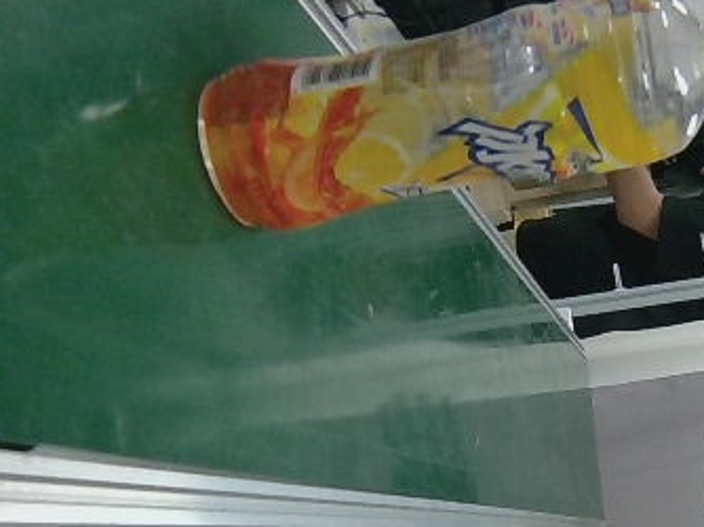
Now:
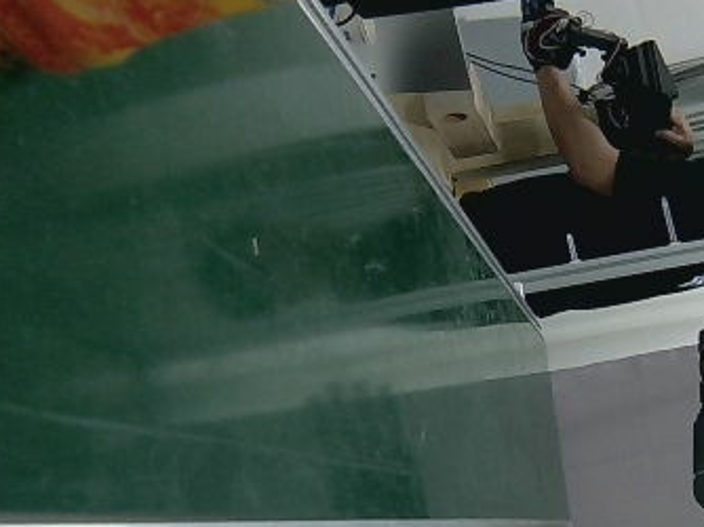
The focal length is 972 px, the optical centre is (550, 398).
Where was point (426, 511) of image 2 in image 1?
[476, 499]
